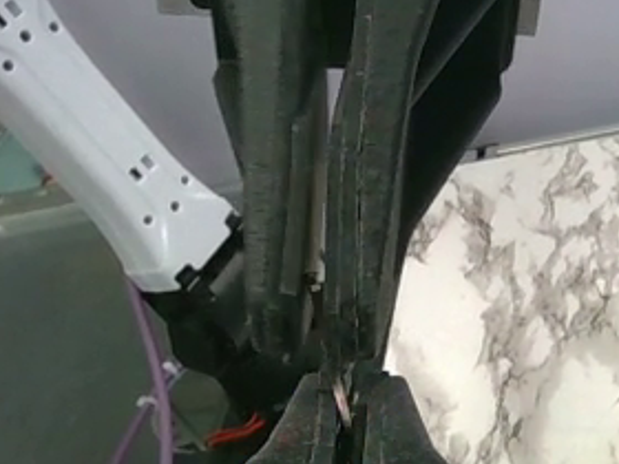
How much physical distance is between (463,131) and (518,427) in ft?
1.330

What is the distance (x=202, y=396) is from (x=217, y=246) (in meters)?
0.184

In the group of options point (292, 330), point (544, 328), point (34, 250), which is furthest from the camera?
point (34, 250)

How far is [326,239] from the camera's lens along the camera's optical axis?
122 millimetres

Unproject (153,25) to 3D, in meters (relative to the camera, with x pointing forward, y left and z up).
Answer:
(0.795, 0.136, 0.182)

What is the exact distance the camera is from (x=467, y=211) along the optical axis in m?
0.700

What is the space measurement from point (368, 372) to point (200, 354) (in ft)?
1.395

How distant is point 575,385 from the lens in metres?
0.531

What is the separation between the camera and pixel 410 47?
119 millimetres

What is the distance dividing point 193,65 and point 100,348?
0.268 meters

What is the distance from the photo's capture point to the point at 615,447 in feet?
1.597

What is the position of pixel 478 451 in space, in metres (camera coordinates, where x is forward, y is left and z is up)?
(0.526, -0.105, -0.137)

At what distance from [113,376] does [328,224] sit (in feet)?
2.097

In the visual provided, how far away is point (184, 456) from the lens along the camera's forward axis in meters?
0.627

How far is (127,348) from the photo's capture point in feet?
2.452

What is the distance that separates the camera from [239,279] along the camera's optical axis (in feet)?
1.723

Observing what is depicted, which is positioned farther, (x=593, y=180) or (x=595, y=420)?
(x=593, y=180)

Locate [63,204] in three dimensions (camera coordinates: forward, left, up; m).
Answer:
(0.980, 0.267, 0.029)

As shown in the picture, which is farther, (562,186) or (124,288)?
(124,288)

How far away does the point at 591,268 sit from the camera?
598mm

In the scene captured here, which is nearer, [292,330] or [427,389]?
[292,330]

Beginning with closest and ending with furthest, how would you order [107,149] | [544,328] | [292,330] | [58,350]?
[292,330] < [107,149] < [544,328] < [58,350]

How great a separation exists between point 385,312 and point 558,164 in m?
0.607
